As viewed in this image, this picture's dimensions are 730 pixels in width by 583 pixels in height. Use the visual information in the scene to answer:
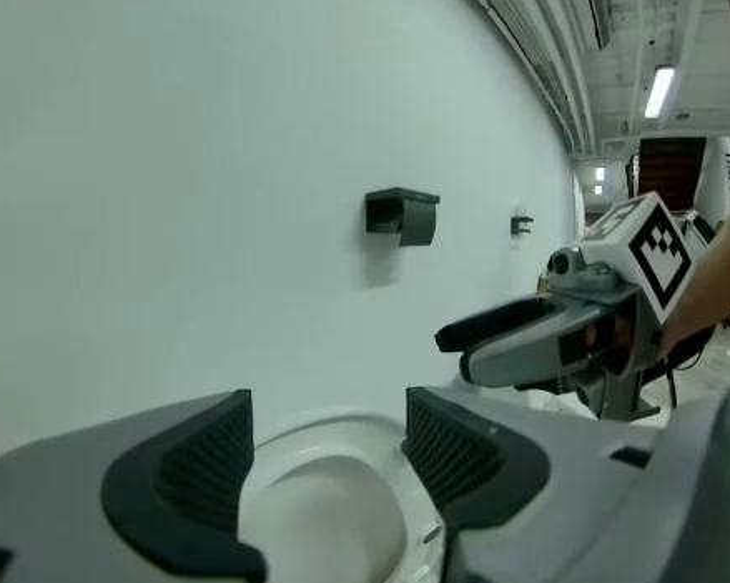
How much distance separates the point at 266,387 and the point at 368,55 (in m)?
0.908

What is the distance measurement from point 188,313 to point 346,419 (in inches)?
13.08

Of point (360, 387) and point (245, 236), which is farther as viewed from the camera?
point (360, 387)

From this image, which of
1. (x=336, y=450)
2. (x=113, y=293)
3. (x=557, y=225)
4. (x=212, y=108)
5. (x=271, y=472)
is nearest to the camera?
(x=271, y=472)

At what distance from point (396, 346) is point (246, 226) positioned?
21.57 inches

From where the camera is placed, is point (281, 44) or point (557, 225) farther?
point (557, 225)

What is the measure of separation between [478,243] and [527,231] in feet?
2.052

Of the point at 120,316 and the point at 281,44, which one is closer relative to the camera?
the point at 120,316

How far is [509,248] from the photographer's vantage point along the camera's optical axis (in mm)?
1326

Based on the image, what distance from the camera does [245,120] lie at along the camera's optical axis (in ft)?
1.250

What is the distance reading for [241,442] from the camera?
0.077 m

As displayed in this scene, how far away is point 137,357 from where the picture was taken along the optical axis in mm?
326

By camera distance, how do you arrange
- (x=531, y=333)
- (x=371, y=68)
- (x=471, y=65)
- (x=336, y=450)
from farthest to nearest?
(x=471, y=65) > (x=371, y=68) > (x=336, y=450) > (x=531, y=333)

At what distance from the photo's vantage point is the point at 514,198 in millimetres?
1321

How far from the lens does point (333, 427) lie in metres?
0.242

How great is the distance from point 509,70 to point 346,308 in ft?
6.663

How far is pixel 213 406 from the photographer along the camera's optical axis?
2.75 inches

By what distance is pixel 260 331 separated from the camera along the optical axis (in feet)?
1.571

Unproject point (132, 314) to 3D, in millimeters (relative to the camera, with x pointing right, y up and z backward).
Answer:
(-381, -46, -314)

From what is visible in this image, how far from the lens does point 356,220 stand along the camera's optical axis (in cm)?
59.7

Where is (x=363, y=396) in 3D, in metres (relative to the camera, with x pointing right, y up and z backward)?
(-0.001, -0.306, -0.709)

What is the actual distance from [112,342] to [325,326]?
431mm

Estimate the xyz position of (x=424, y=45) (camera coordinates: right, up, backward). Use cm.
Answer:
(25.1, 90.2, -68.4)
